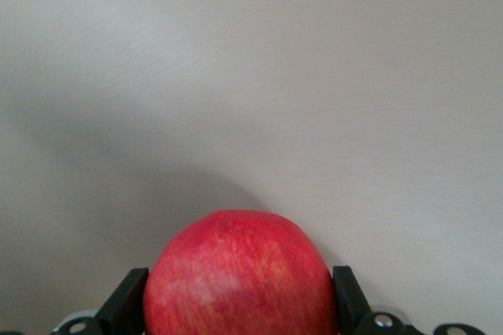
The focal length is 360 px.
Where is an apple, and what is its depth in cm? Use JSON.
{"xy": [239, 297], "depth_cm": 11.6}
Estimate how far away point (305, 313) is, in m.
0.12
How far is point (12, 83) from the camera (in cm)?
22.9
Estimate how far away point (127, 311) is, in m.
0.13
